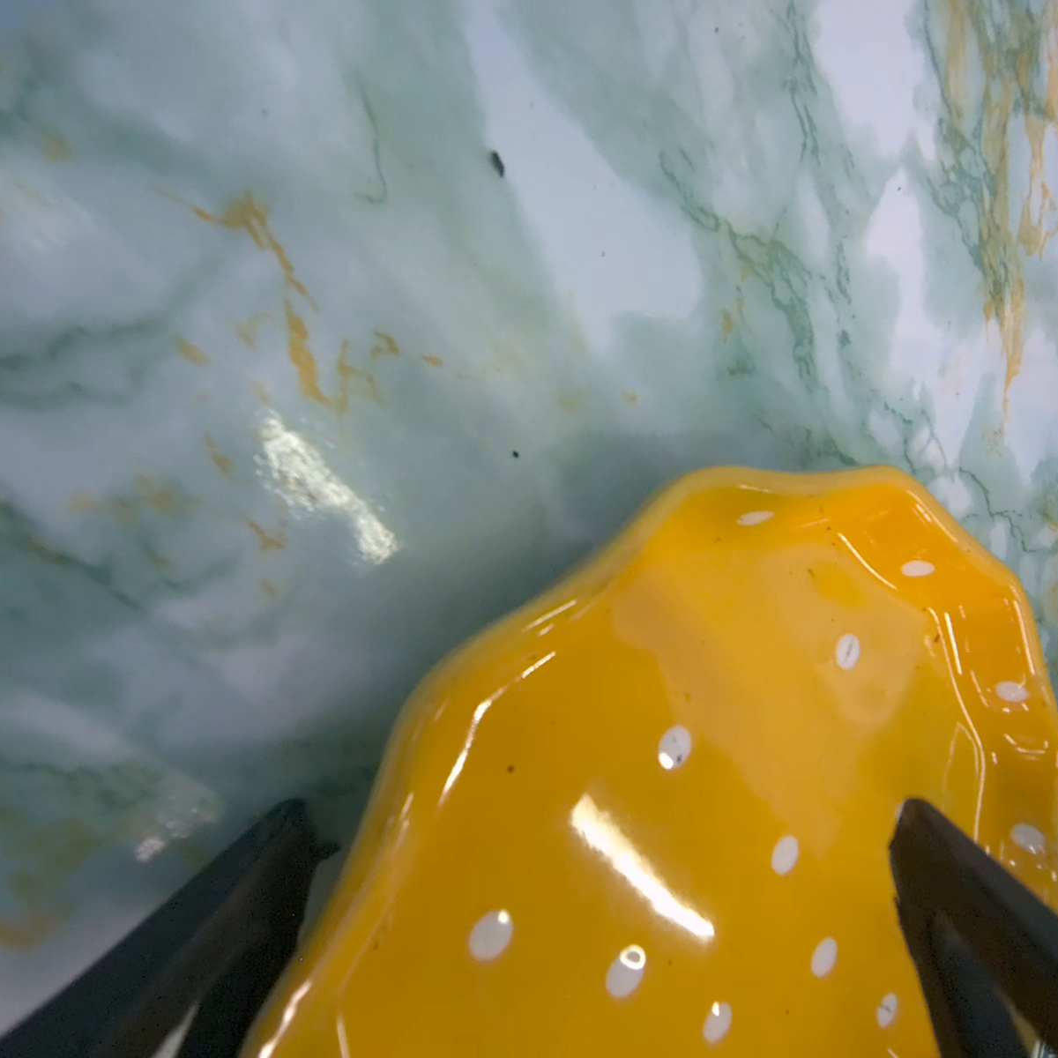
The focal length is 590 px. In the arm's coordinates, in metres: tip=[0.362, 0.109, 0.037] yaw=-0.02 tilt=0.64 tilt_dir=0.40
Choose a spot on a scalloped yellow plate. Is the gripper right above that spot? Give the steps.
Scalloped yellow plate: pixel (619, 879)
Going straight down, the gripper lands at: (551, 783)
Gap right in the picture ≈ 0.012 m
Gap up in the picture ≈ -0.024 m
Picture right, in the arm's axes = (cos(yaw), sin(yaw)) = (cos(-0.02), sin(-0.02)) = (1.000, -0.020)
Picture up, in the arm's axes = (-sin(yaw), cos(yaw)) = (0.020, 1.000)
Move = gap right * picture right + gap up * picture up = 0.012 * (1.000, -0.020) + (-0.024) * (0.020, 1.000) = (0.012, -0.024) m
Target = tip + move = (0.362, 0.109) + (0.012, -0.024) = (0.374, 0.085) m
Length of the move = sqrt(0.012^2 + (-0.024)^2) = 0.027 m
Lined up (within 0.02 m)? 0.027 >= 0.02, so no
